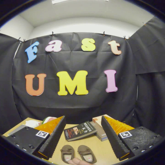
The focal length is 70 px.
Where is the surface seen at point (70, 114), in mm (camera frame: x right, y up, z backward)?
(-152, -434, -788)

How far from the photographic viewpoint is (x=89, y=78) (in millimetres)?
869

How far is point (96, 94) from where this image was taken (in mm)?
841

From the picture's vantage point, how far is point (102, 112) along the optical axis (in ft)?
2.693

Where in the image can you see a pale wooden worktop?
[101,146]

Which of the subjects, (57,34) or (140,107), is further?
(57,34)

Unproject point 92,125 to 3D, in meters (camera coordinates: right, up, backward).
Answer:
(0.072, -0.399, -0.499)

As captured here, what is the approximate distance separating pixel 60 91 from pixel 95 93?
1.335 feet

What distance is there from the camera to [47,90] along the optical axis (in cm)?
82.3

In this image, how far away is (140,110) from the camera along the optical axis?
0.673 meters

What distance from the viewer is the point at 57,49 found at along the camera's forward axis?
0.861 metres

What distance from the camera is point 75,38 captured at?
35.20 inches

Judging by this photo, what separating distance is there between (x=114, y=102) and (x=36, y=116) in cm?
108.1

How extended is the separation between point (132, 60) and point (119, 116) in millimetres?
966

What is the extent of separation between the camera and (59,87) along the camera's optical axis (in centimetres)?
83.8

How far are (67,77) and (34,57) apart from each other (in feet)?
2.011

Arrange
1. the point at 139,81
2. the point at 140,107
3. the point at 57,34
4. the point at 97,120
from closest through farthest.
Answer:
the point at 97,120
the point at 140,107
the point at 139,81
the point at 57,34

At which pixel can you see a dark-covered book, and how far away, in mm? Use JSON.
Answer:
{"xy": [79, 130], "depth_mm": 469}

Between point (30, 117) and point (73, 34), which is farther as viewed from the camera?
point (73, 34)

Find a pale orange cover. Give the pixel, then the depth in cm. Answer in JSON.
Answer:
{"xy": [99, 130], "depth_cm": 44.6}
